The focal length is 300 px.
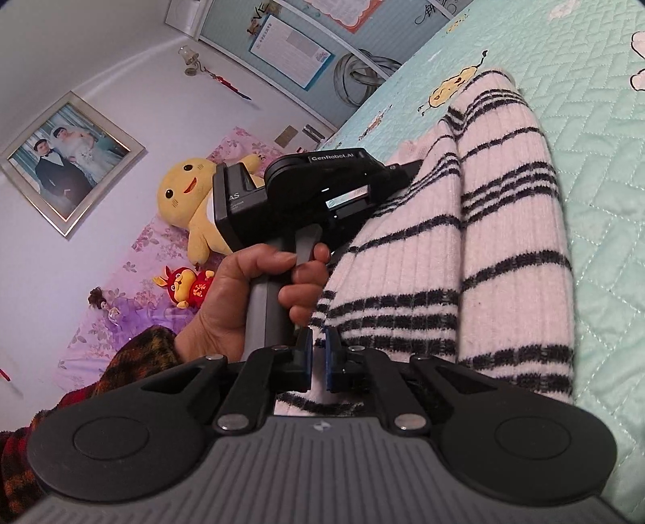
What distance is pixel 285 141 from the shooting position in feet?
6.932

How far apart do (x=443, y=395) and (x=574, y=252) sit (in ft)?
0.274

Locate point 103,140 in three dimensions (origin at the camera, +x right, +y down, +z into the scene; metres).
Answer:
(-1.367, -0.755, 1.380)

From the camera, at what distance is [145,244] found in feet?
4.239

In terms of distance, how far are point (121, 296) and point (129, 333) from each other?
205 millimetres

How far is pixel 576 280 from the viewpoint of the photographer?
0.084 m

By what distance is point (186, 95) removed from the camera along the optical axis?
1.770 m

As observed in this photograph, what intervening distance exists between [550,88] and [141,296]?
4.869 ft

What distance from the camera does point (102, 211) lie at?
131.4 centimetres

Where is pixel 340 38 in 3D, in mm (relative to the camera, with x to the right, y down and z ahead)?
(111, -1571, 1694)

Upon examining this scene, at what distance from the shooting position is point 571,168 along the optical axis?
0.352 ft

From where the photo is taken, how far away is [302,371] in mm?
94

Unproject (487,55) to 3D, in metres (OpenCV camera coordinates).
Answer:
(0.217, -0.277, 0.289)

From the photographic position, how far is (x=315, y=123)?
90.85 inches

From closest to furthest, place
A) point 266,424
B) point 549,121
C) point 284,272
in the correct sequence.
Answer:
point 266,424
point 549,121
point 284,272

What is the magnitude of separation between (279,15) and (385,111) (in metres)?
1.833

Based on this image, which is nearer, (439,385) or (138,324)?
(439,385)

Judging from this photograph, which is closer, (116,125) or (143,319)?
(143,319)

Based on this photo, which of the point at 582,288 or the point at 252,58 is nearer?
the point at 582,288

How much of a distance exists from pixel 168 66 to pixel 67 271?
1.684m

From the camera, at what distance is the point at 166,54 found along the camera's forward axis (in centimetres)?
175.1

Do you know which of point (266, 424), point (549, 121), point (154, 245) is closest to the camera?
point (266, 424)

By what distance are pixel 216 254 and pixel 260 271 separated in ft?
3.964
